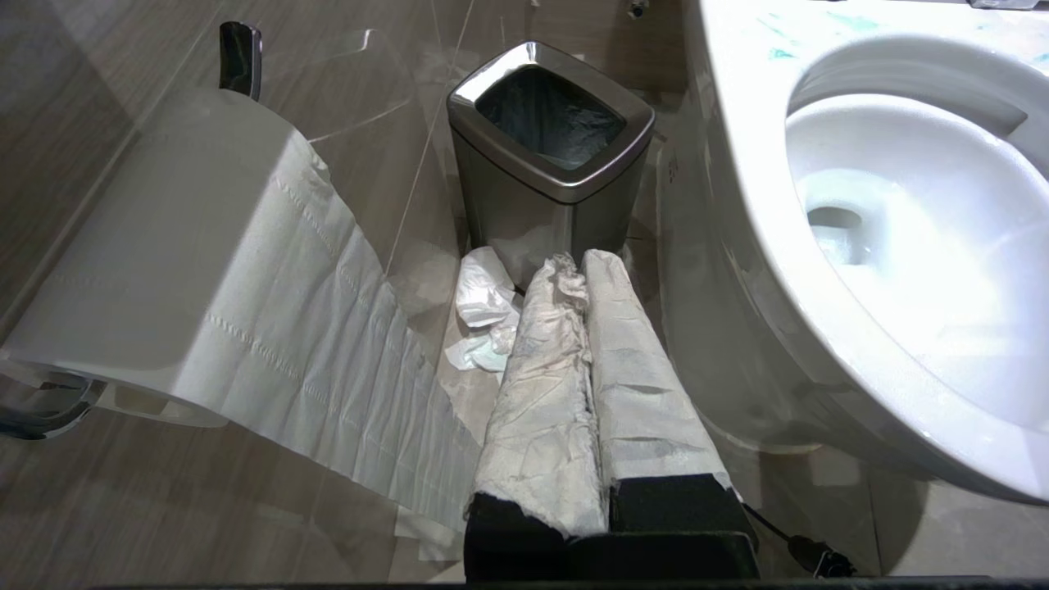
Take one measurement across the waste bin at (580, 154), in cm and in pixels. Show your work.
True size ≈ 24.4 cm
Endpoints: (460, 176), (650, 142)
Size in pixels = √((650 − 460)² + (176 − 142)²) = 193 px
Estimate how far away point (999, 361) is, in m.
0.458
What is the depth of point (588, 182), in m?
0.583
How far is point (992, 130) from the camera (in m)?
0.528
